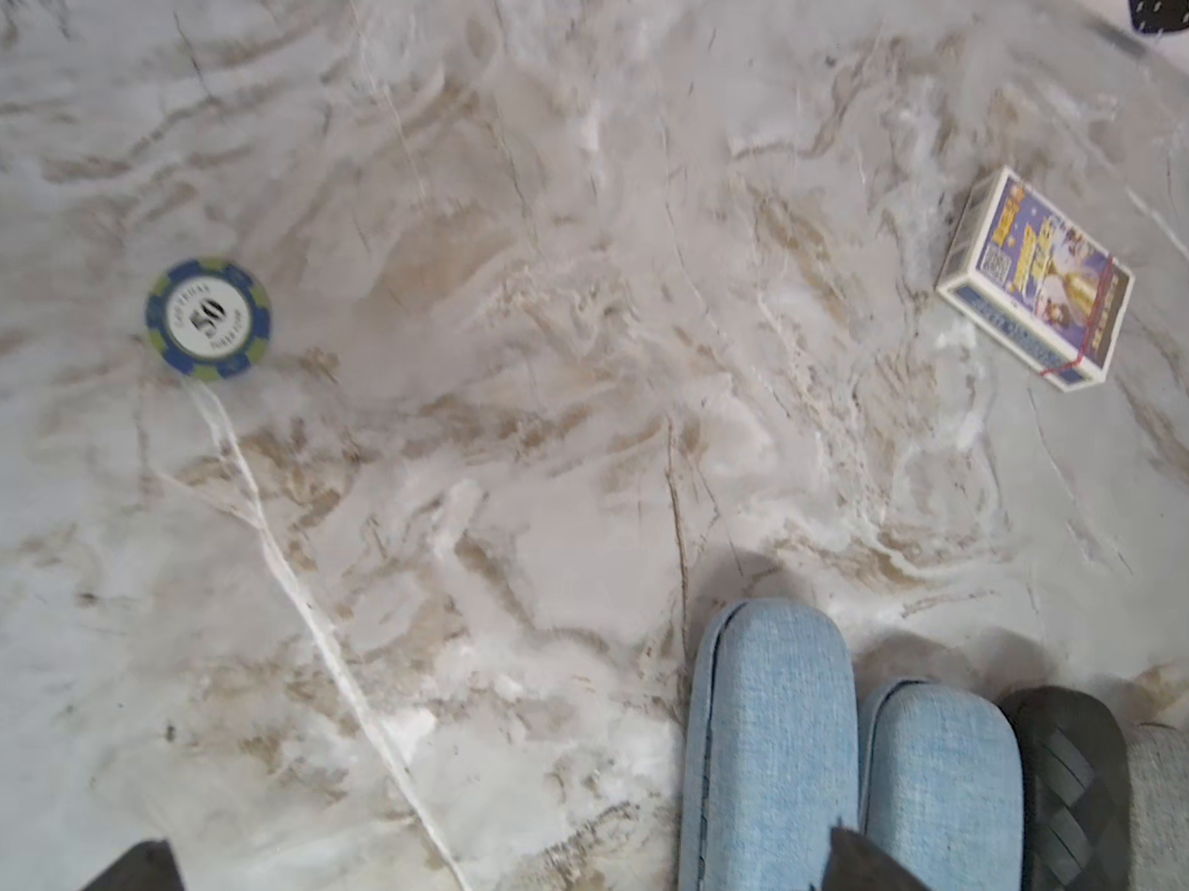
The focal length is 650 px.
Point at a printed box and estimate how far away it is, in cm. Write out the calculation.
Location: (1039, 284)
Opposite edges: (960, 219), (1114, 343)
Size in pixels = √((1114 - 960)² + (343 - 219)²) = 198 px
Actual size ≈ 9.1 cm
Depth = focal length · actual size / size in pixels = 650 · 9.1 / 198 = 29.9 cm
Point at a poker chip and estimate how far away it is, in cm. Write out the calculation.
Location: (206, 304)
Opposite edges: (205, 259), (211, 380)
Size in pixels = √((211 - 205)² + (380 - 259)²) = 121 px
Actual size ≈ 4.0 cm
Depth = focal length · actual size / size in pixels = 650 · 4.0 / 121 = 21.5 cm
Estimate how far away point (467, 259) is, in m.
0.248
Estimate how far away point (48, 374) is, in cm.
20.9
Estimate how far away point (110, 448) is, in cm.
21.1
